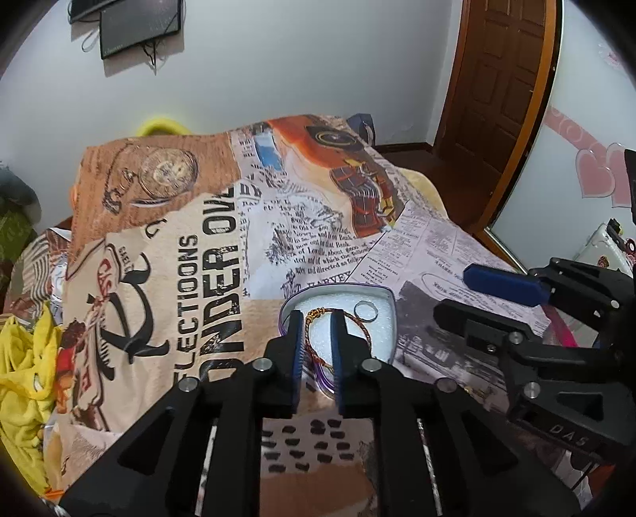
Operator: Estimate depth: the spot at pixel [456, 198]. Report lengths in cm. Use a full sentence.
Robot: The spot at pixel [456, 198] has a depth from the camera of 147.9 cm.
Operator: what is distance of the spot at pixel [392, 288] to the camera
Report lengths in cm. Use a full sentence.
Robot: From the viewpoint of this photo, the spot at pixel [392, 288] is 24.5 cm away.
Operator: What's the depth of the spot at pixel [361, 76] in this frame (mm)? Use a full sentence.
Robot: From where the picture was taken, the spot at pixel [361, 76] is about 1229 mm away.
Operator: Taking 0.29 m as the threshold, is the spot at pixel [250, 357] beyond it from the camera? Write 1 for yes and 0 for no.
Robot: 0
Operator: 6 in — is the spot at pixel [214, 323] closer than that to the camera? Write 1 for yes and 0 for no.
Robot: 0
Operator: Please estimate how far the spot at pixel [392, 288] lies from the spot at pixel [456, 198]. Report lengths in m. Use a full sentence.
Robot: The spot at pixel [392, 288] and the spot at pixel [456, 198] are 1.580 m apart.
